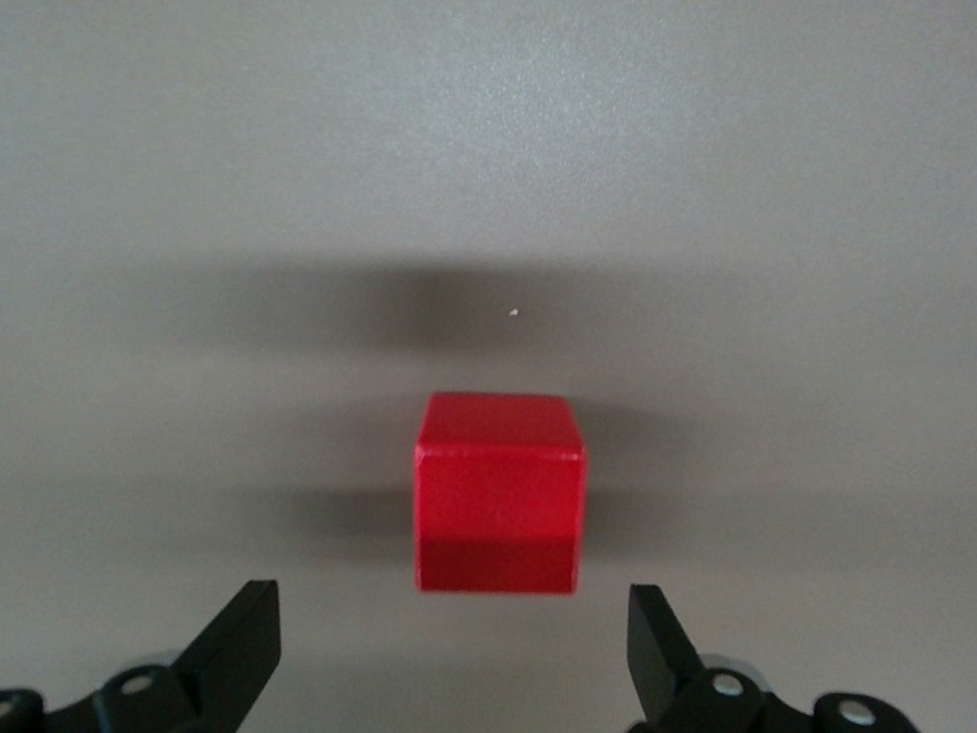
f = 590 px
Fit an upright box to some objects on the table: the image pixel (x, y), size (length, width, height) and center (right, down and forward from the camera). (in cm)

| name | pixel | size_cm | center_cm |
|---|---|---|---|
| red cube | [499, 478] | [4.9, 4.9, 4.7] | [0.2, 3.7, 19.4] |

